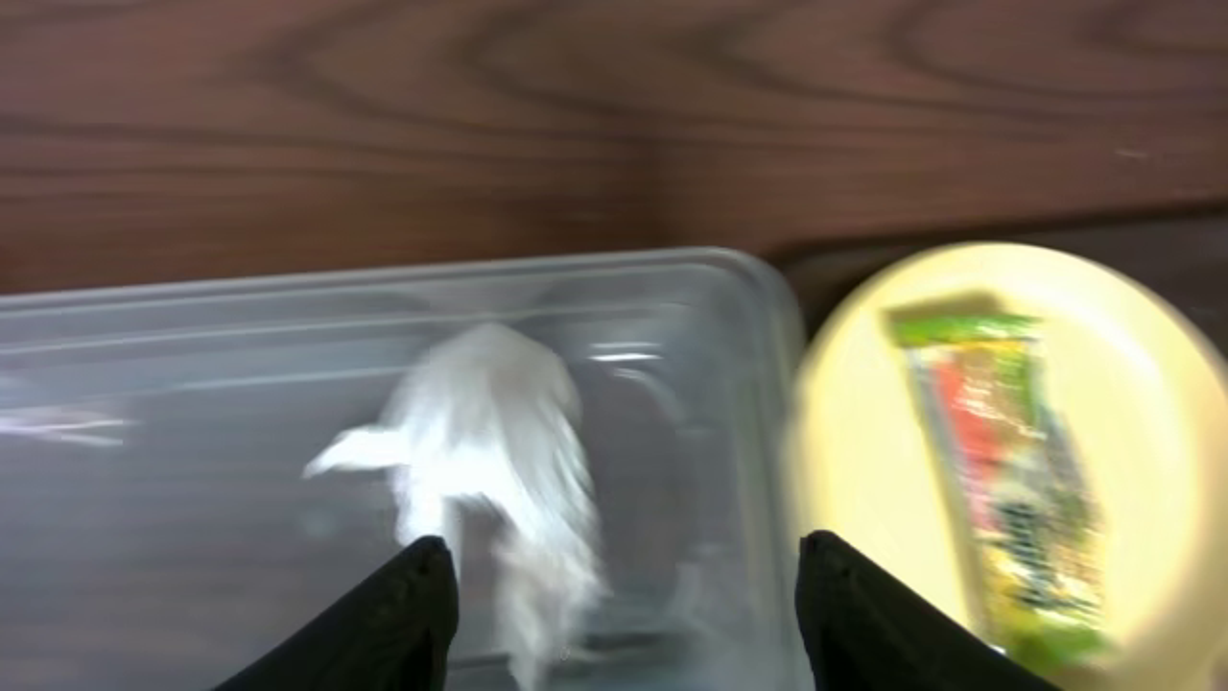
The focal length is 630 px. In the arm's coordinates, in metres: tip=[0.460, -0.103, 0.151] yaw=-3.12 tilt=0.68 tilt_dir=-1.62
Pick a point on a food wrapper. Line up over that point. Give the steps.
Food wrapper: pixel (1025, 505)
Spot straight below the gripper: (595, 523)
Offset right in the image ≈ 0.174 m
Offset up in the image ≈ 0.006 m
Image right, in the arm's axes = (cos(yaw), sin(yaw)) = (cos(-3.12), sin(-3.12)) = (-1.000, -0.022)
Image up, in the arm's axes = (-sin(yaw), cos(yaw)) = (0.022, -1.000)
Move = offset right × image right + offset up × image up = 0.174 × (-1.000, -0.022) + 0.006 × (0.022, -1.000) = (-0.174, -0.010) m
Goal = tip + move = (0.460, -0.103) + (-0.174, -0.010) = (0.286, -0.113) m
Length of the move = √((-0.174)² + (-0.010)²) = 0.174 m
Lined up before the move (within 0.02 m)? 0.174 ≥ 0.02, so no
